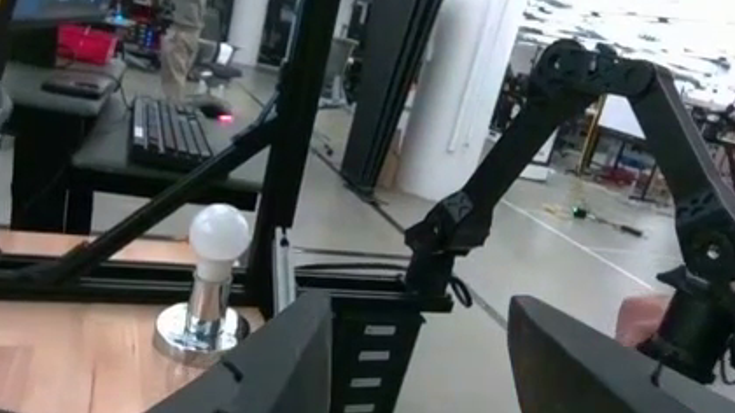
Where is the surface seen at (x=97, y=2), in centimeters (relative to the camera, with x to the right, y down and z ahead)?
(-55.6, -41.9, 117.5)

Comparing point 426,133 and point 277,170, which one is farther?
point 426,133

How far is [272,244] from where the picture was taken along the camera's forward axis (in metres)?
0.658

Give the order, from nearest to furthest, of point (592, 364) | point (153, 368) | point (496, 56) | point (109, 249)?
point (592, 364)
point (153, 368)
point (109, 249)
point (496, 56)

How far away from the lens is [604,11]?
198.94 inches

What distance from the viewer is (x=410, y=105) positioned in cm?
425.5

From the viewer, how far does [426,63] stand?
4.121 metres

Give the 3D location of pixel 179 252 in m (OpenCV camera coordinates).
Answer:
(-0.247, 0.061, 0.748)

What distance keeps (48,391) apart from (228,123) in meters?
0.865

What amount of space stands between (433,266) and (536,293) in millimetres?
2652

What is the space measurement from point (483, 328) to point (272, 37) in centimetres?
306.0

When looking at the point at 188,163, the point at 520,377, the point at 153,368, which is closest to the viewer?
the point at 520,377

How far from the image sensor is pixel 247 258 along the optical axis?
671 millimetres

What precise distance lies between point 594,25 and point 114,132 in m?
5.027

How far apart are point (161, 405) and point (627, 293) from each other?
397.0 cm

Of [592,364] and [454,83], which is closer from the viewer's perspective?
[592,364]

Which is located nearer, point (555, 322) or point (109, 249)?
point (555, 322)

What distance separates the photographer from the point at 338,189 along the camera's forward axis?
4138 mm

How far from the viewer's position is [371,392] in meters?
0.783

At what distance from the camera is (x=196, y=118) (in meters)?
1.187

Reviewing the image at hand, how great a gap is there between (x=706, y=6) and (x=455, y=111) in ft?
7.980

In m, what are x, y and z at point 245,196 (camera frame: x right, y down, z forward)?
(-0.169, -0.013, 0.793)

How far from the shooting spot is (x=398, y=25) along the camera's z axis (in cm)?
383.8
